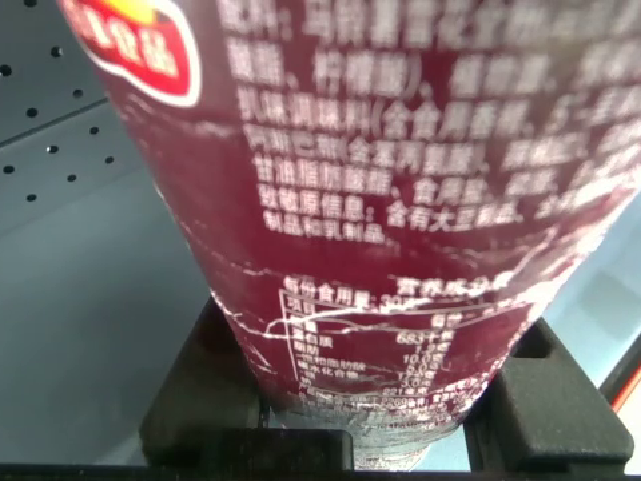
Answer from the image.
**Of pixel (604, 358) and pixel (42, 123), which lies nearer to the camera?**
Pixel (42, 123), by the look of it.

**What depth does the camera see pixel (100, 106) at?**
Looks like 0.216 metres.

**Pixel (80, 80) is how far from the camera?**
About 0.203 metres from the camera.

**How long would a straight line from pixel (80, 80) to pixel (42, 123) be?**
Roughly 0.027 metres in a straight line.

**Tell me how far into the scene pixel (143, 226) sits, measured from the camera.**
About 0.247 metres from the camera.

